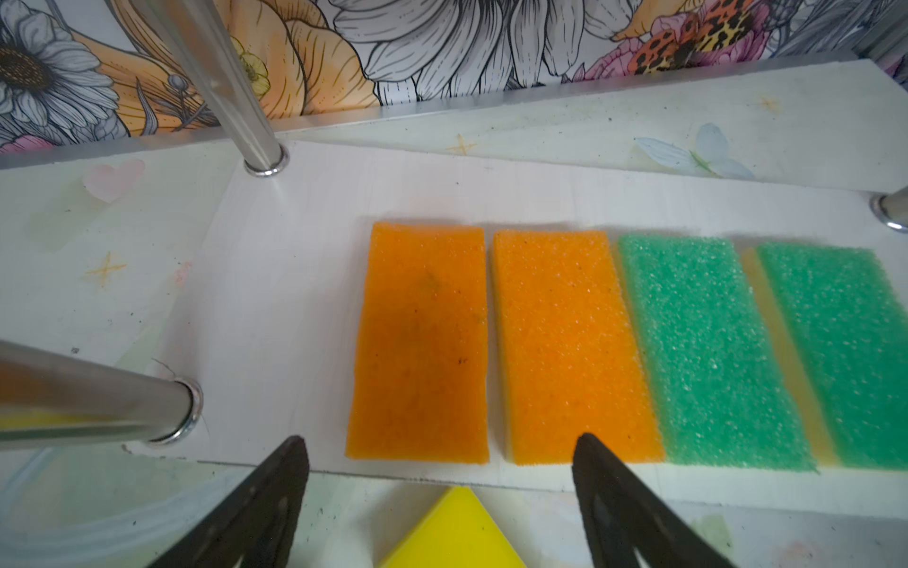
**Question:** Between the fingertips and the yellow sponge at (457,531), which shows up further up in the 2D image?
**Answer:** The fingertips.

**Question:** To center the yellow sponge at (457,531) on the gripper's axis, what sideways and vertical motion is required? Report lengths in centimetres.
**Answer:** 0.9 centimetres to the right, 11.0 centimetres down.

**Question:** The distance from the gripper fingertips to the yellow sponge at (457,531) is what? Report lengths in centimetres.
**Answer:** 11.7 centimetres.

